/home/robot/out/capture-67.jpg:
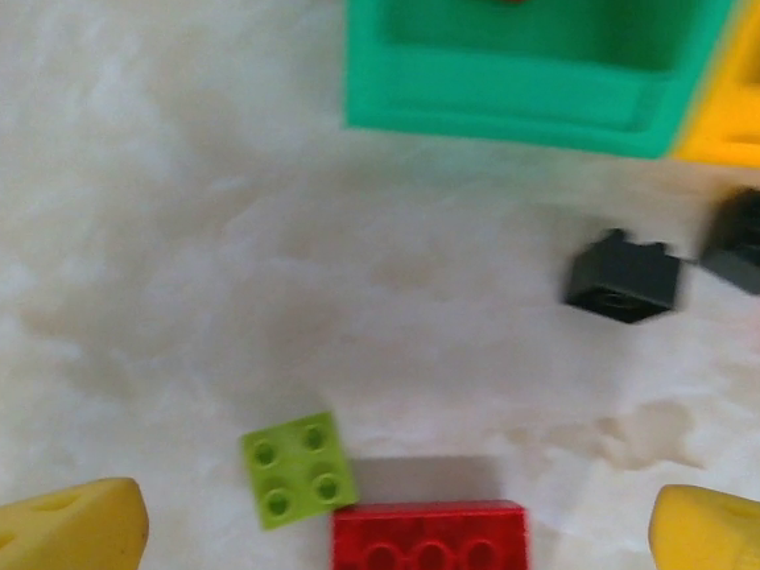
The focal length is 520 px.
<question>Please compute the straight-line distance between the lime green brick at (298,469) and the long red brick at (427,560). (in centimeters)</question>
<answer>around 5.1 cm</answer>
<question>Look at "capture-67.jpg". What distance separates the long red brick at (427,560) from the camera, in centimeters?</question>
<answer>around 16.6 cm</answer>
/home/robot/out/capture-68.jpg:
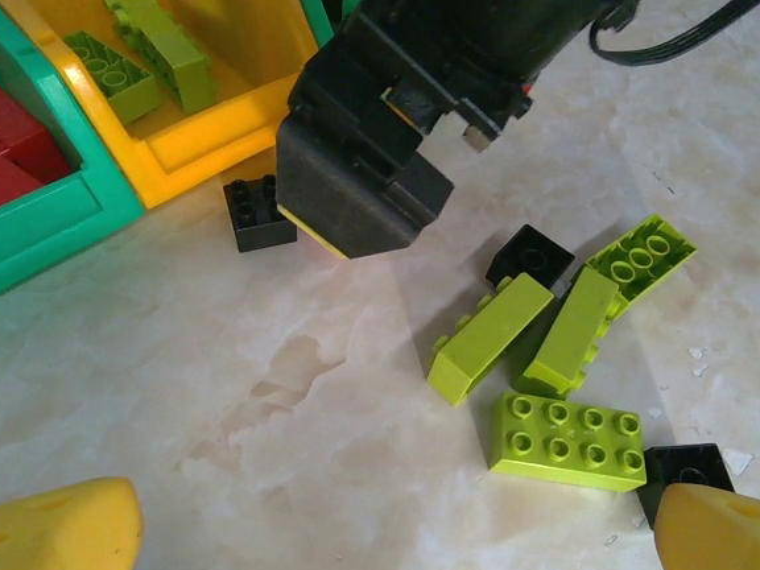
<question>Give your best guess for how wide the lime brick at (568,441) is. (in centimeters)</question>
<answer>around 3.4 cm</answer>
